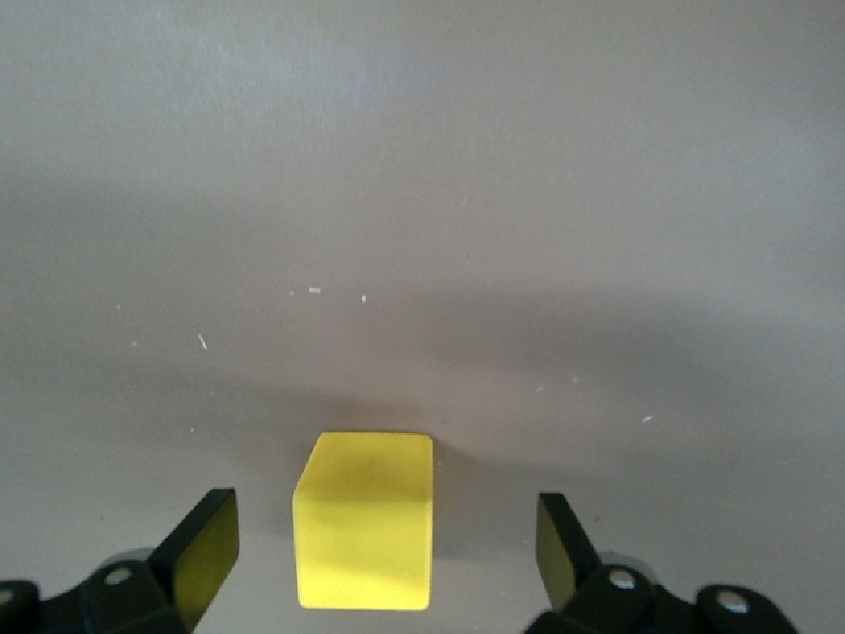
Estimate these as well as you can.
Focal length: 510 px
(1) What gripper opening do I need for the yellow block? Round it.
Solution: 0.05 meters
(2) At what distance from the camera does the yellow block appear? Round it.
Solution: 0.18 meters
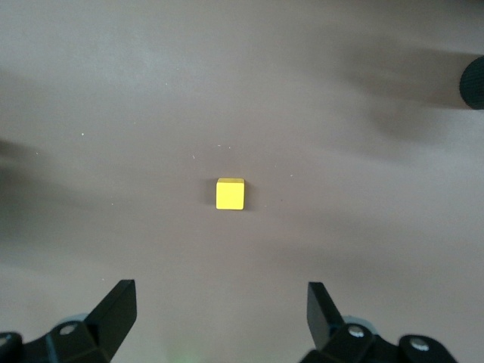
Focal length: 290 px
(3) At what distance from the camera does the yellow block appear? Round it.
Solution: 0.53 meters
